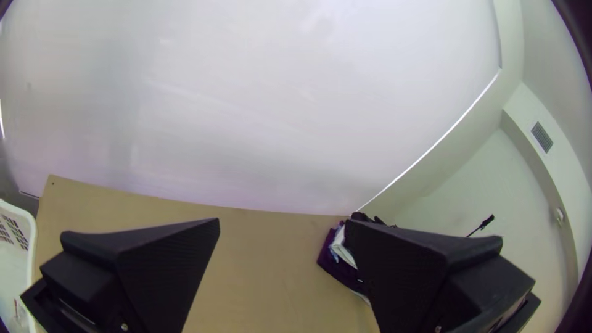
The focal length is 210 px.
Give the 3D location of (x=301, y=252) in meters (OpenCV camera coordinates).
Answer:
(0.069, 0.272, 0.668)

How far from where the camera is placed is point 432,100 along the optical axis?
2.283 ft

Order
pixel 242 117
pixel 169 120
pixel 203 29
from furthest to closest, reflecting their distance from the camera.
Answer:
pixel 242 117 → pixel 169 120 → pixel 203 29

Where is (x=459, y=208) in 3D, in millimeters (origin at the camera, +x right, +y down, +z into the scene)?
(1645, 354, 1431)

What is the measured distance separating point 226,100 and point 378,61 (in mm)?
438

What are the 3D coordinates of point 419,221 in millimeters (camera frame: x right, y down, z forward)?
(1373, 511, 1754)

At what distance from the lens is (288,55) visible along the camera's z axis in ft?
1.460

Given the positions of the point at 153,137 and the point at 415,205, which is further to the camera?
the point at 415,205

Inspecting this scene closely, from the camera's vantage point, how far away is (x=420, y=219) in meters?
1.742

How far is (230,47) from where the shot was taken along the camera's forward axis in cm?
39.2

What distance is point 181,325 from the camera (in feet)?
0.207

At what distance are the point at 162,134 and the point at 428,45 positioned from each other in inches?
33.82

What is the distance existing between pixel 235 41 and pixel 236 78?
0.094 m

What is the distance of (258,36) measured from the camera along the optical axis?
0.390 meters

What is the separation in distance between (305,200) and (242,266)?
53.1cm

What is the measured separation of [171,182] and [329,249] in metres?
0.582

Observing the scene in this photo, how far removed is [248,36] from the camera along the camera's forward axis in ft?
1.262

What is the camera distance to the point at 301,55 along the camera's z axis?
17.84 inches

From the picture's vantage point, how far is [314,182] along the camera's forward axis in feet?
2.925

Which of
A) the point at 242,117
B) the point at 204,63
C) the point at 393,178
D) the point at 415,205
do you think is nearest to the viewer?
the point at 204,63

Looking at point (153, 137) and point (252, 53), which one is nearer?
point (252, 53)

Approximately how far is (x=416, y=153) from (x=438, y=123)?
21.4cm

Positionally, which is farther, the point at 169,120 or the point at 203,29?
the point at 169,120
